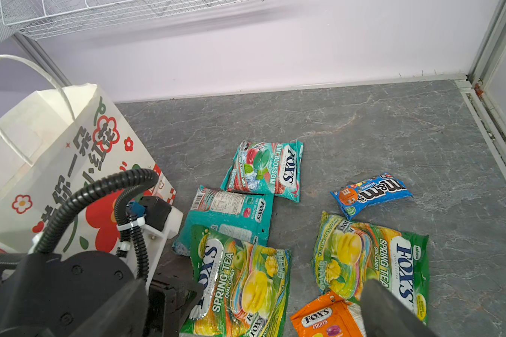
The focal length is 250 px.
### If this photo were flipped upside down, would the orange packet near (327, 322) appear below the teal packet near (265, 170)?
no

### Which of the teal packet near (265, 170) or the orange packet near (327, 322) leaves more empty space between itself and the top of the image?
the orange packet

